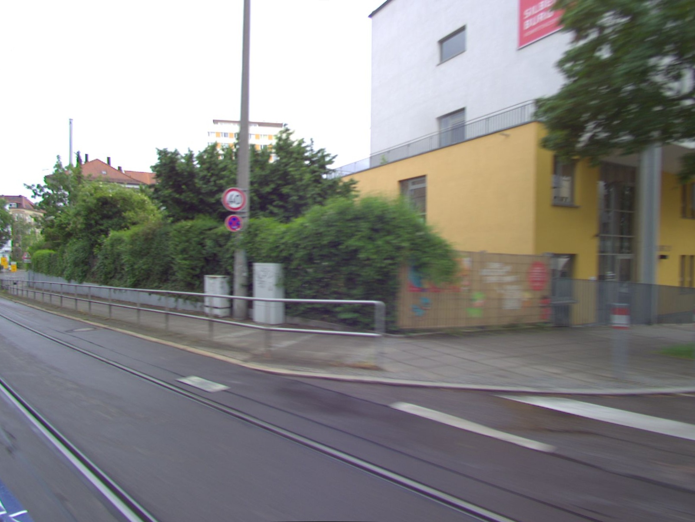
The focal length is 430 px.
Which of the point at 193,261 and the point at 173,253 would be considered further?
the point at 173,253

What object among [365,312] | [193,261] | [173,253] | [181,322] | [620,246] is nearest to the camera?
[365,312]

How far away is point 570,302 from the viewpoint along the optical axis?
1131 centimetres

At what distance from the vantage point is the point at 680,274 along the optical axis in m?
19.6

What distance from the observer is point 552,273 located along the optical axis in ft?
35.8

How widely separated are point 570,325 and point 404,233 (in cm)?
590

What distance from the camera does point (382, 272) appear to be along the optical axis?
27.9 ft

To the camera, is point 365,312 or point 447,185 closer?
point 365,312

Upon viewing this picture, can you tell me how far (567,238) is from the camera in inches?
599

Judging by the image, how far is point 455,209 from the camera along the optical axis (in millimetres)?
17157

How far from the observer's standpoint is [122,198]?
20723 millimetres

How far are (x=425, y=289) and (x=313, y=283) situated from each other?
8.32ft

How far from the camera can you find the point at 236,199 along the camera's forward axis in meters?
11.1

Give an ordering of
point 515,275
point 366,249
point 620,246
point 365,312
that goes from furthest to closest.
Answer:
point 620,246 → point 515,275 → point 365,312 → point 366,249

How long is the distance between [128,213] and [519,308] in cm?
1837

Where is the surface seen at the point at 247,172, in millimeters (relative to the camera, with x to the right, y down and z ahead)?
(-3448, -2954, 14713)

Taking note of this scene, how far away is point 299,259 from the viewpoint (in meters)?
9.94

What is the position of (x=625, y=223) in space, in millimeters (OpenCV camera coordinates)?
(10787, -1407, 17417)

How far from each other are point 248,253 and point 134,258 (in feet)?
26.0

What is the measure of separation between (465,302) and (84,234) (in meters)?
22.7

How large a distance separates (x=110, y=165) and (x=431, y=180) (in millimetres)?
58495

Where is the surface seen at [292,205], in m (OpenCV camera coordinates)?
(-1.69, -1.62, 13.03)

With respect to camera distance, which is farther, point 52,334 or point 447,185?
point 447,185
